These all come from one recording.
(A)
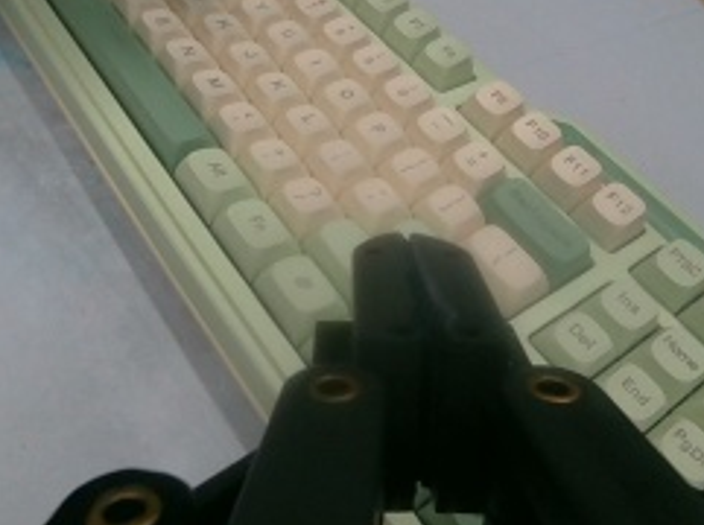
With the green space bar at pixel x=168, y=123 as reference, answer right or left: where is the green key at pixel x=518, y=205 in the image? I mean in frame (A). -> right
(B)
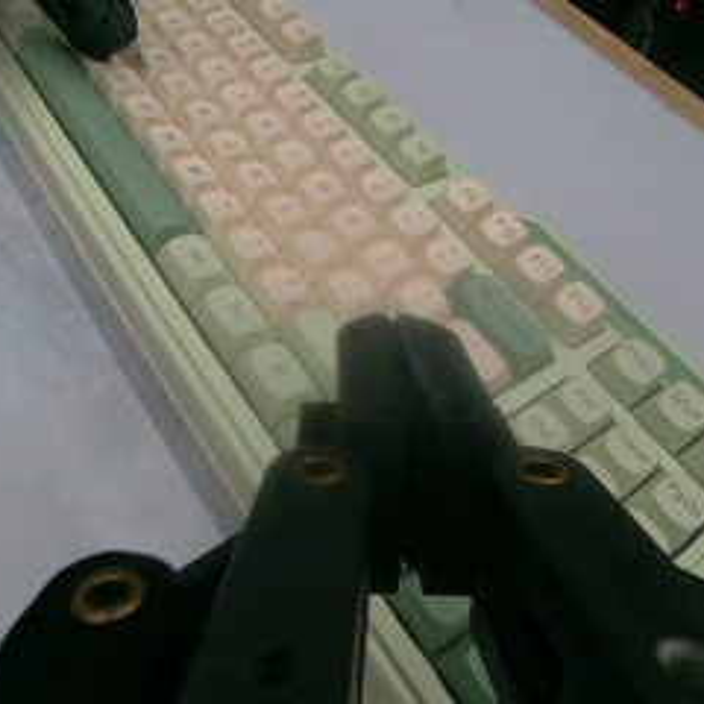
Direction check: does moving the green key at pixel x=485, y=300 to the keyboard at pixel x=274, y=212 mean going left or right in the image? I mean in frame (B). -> left
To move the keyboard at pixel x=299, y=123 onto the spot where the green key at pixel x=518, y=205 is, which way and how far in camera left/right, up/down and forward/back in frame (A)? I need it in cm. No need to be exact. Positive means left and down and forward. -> (-7, 3, -1)
